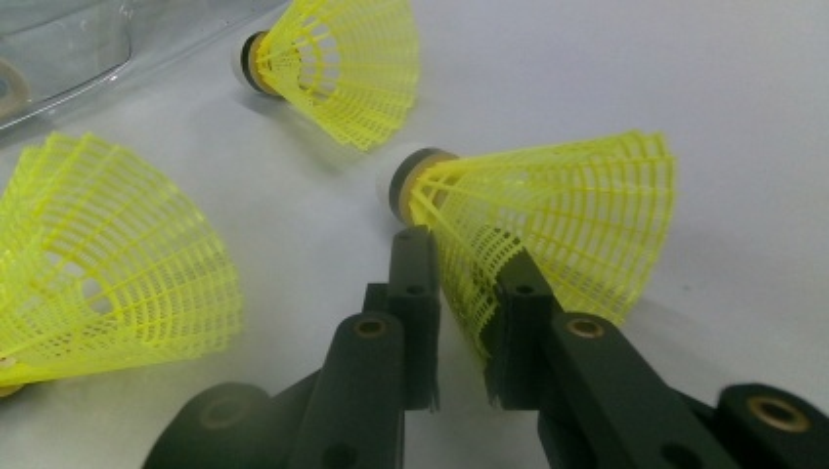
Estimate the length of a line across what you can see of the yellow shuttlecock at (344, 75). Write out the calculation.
True size ~ 7.8 cm
Edges: (237, 75), (417, 75)
Size in pixels = 417 - 237 = 180 px
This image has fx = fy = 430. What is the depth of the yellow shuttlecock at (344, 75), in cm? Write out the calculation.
Depth = focal length * true size / size in pixels = 430 * 7.8 / 180 = 18.6 cm
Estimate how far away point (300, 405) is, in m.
0.062
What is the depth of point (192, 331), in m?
0.125
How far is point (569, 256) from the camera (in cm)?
11.4
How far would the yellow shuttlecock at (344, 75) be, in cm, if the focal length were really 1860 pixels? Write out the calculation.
Depth = focal length * true size / size in pixels = 1860 * 7.8 / 180 = 80.6 cm
